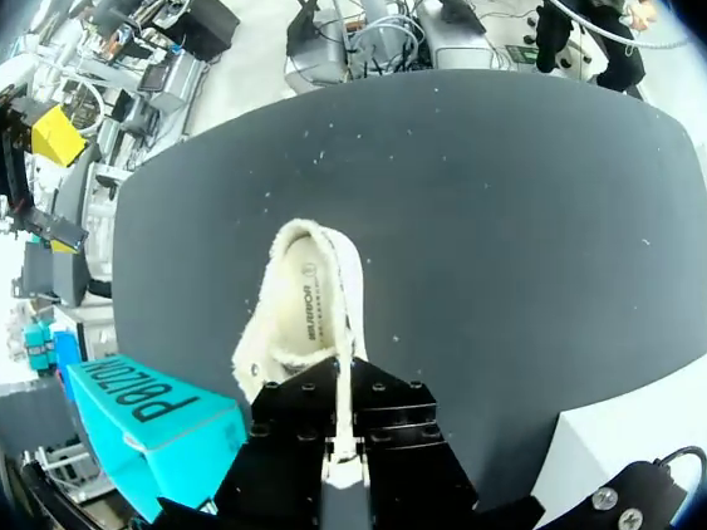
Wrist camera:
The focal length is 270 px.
**Question:** Distance between the shoe located at <300, 303> and the point at <465, 265> please
Roughly is fine. Reply in plain English.
**Answer:** ~15 cm

**Question:** the depth at the point at <364, 340>? Roughly is fine. Reply in plain English.
**Answer:** 25 cm.

**Question:** Give me the depth of the shoe located at <300, 303>. Roughly is fine. Reply in plain English.
**Answer:** 24 cm from the camera.

**Question:** Depth estimate for the point at <445, 314>, please. Roughly is fine. Reply in plain English.
**Answer:** 23 cm, roughly.

